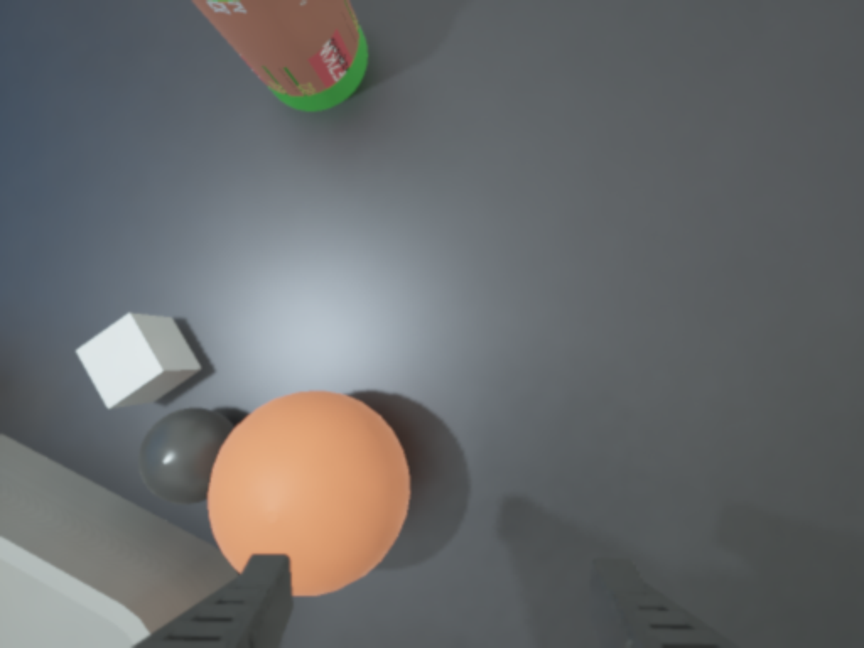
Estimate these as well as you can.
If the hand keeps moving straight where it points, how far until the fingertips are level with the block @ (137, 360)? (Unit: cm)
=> 10.5 centimetres.
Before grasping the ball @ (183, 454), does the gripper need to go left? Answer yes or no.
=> Yes.
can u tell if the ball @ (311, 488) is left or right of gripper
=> Left.
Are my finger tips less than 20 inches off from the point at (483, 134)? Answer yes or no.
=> Yes.
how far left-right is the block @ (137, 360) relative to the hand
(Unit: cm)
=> Left by 12.7 centimetres.
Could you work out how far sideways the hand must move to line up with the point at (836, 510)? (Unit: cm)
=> Right by 15.6 centimetres.
